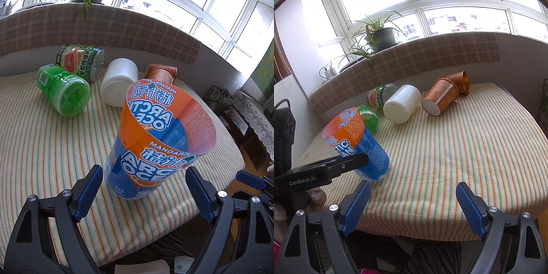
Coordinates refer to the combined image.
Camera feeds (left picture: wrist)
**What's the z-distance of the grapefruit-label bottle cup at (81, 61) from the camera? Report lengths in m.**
Roughly 0.212 meters from the viewpoint.

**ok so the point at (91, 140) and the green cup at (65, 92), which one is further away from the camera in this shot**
Looks like the point at (91, 140).

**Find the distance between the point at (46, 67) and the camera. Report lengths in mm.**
The depth is 175 millimeters.

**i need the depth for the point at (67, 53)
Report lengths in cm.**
It's 20.5 centimeters away.

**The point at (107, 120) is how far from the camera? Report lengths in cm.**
About 22.9 centimeters from the camera.

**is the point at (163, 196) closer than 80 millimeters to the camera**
No.

